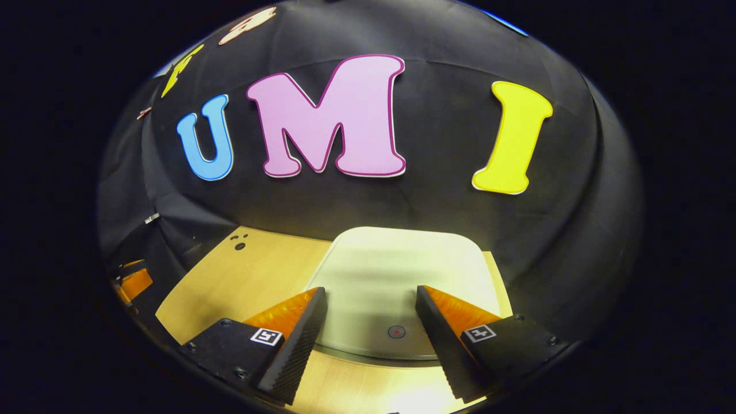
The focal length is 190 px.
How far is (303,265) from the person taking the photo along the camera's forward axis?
545 millimetres

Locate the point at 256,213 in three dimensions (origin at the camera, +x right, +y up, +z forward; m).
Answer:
(-0.412, 0.005, 0.595)

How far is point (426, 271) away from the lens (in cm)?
18.5

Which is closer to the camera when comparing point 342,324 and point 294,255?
point 342,324

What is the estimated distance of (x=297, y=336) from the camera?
0.072 meters

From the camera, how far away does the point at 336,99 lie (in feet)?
0.912

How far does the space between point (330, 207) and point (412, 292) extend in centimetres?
37.5

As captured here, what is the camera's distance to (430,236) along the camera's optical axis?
0.242 metres

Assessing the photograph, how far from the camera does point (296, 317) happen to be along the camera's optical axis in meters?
0.093

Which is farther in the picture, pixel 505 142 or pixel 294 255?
pixel 294 255

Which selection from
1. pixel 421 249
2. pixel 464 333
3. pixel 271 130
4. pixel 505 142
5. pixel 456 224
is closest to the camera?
pixel 464 333

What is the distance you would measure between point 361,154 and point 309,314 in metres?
0.331

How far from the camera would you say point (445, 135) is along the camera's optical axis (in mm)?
294

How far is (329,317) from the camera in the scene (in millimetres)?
137

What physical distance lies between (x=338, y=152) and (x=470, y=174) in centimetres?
28.0

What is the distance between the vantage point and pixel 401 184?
392 millimetres

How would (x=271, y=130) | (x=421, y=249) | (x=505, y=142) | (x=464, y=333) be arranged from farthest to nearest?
(x=271, y=130) > (x=505, y=142) > (x=421, y=249) > (x=464, y=333)

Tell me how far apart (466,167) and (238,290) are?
0.716 metres

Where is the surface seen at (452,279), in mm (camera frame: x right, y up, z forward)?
(90, -78, 170)

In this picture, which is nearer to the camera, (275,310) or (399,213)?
(275,310)

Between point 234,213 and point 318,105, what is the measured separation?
624mm

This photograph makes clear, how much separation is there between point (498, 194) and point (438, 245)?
0.271m

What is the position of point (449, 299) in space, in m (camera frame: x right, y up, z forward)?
(0.062, -0.073, 0.114)
